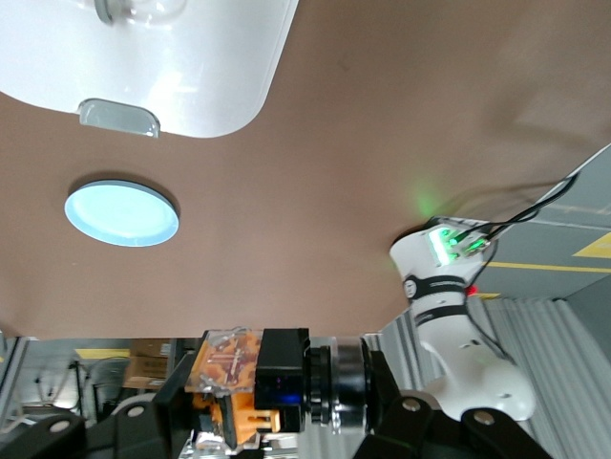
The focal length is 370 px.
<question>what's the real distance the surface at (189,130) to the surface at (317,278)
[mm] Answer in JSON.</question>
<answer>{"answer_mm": 672}</answer>
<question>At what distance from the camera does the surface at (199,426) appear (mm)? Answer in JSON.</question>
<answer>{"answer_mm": 132}</answer>
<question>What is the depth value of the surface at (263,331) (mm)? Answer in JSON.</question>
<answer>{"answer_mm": 151}</answer>
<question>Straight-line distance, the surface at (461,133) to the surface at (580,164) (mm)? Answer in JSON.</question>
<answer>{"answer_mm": 283}</answer>
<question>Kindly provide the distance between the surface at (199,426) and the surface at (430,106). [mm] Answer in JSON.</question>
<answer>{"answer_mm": 524}</answer>
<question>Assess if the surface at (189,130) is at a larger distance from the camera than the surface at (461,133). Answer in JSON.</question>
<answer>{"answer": false}</answer>
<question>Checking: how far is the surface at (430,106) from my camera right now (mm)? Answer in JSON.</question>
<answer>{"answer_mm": 537}</answer>
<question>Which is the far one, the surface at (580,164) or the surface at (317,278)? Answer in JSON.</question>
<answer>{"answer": "surface at (317,278)"}</answer>
